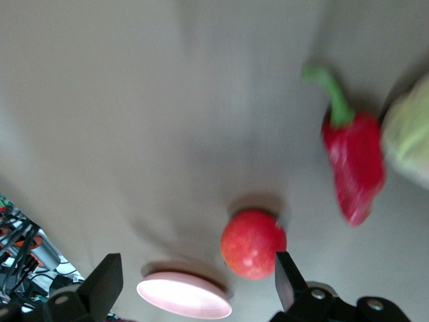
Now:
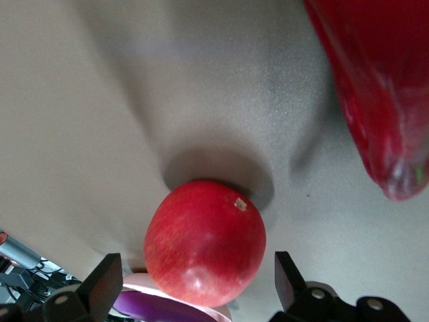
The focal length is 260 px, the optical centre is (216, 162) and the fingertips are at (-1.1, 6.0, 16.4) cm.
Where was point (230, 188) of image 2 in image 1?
[269, 213]
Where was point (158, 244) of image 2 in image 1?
[239, 244]
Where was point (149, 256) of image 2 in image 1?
[230, 249]
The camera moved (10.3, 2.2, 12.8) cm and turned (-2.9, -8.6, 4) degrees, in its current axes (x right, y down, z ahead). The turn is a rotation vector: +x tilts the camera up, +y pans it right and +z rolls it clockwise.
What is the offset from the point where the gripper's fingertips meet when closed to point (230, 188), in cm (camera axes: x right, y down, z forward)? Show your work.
In image 1: (269, 213)
Lens distortion: small
Without the rotation = (269, 213) rotated by (2.9, 8.6, -4) degrees = (314, 196)
Shift in x = 314 - 230 = 84 px
Pixels from centre = 314 - 216 = 98 px
Depth = (focal length * move right - pixels from centre * move ahead) / shift = (260 * 10.3 - 98 * 12.8) / 84 = (2678 - 1254.4) / 84 = 1423.6 / 84 = 16.9 cm
Right of the camera = (x - centre x) * depth / focal length = (230 - 216) * 16.9 / 260 = 0.9 cm
Down from the camera = (y - centre y) * depth / focal length = (188 - 162) * 16.9 / 260 = 1.7 cm
Offset = (right, down, depth) - fingertips = (0.9, 1.7, 16.9) - (-1.1, 6.0, 16.4) = (2.0, -4.3, 0.5) cm
Would the fingertips close on that exact spot? no
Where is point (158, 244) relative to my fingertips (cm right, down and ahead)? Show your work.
In image 1: (239, 244)
Lens distortion: small
Without the rotation = (239, 244) rotated by (2.9, 8.6, -4) degrees = (284, 229)
Shift in x = 284 - 158 = 126 px
Pixels from centre = 284 - 216 = 68 px
Depth = (focal length * move right - pixels from centre * move ahead) / shift = (260 * 10.3 - 68 * 12.8) / 126 = (2678 - 870.4) / 126 = 1807.6 / 126 = 14.3 cm
Right of the camera = (x - centre x) * depth / focal length = (158 - 216) * 14.3 / 260 = -3.2 cm
Down from the camera = (y - centre y) * depth / focal length = (244 - 162) * 14.3 / 260 = 4.5 cm
Offset = (right, down, depth) - fingertips = (-3.2, 4.5, 14.3) - (-1.1, 6.0, 16.4) = (-2.1, -1.5, -2.1) cm
Would the fingertips close on that exact spot? maybe
